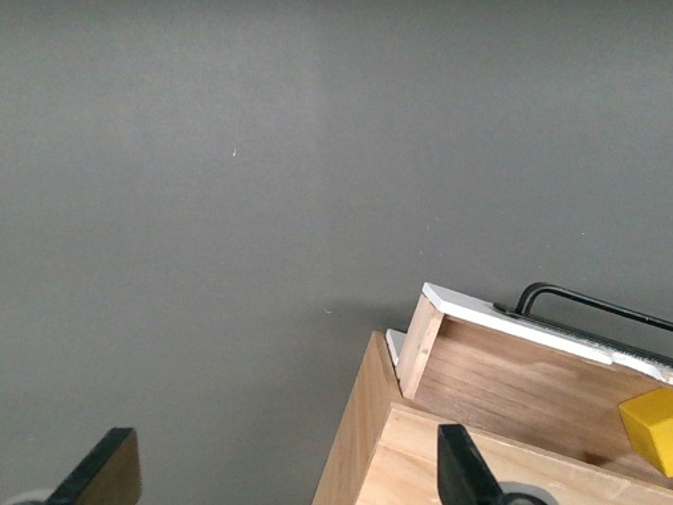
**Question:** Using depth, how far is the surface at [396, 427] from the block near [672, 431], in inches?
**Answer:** 8.9 in.

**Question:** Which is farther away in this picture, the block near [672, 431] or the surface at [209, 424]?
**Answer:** The surface at [209, 424].

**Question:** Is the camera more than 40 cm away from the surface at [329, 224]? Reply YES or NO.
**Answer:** YES.

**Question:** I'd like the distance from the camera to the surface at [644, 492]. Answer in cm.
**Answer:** 38.9 cm.

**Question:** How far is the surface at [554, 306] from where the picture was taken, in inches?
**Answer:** 23.0 in.

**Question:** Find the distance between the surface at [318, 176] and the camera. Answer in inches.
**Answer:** 22.3 in.

